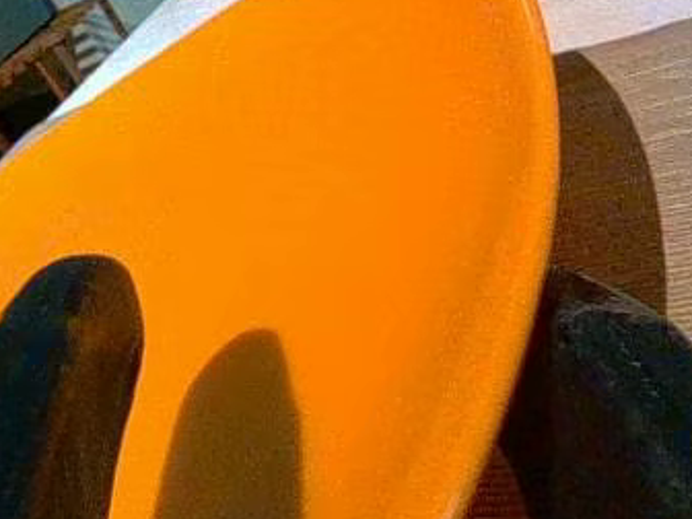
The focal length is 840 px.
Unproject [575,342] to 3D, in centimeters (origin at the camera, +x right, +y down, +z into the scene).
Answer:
(2.0, 0.7, 7.8)

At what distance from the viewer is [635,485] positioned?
6.9 centimetres

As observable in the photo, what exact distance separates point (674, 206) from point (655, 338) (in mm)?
66

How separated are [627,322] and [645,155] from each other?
7.9 cm

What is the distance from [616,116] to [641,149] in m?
0.014

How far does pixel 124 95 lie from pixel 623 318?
0.187 metres

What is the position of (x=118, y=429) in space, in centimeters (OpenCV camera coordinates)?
(-2.4, 1.8, 8.7)

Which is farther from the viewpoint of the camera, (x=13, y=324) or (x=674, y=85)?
(x=674, y=85)

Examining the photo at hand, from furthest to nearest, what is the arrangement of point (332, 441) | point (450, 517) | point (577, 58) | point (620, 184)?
point (577, 58) > point (620, 184) > point (332, 441) > point (450, 517)

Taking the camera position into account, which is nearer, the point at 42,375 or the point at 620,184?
the point at 42,375

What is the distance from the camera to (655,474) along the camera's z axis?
0.220ft

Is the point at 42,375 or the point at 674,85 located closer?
the point at 42,375

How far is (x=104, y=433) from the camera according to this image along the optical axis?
0.267ft

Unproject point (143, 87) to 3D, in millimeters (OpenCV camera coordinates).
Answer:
(-58, -49, 231)

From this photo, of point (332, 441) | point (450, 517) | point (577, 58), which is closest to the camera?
point (450, 517)

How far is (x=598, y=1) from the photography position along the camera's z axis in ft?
0.727

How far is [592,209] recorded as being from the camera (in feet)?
0.477

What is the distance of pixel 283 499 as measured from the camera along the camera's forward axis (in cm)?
9.8

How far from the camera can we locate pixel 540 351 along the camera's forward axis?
83 mm

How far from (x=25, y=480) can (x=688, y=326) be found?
90mm

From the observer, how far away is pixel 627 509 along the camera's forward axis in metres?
0.071

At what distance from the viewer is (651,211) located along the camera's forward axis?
0.455 ft
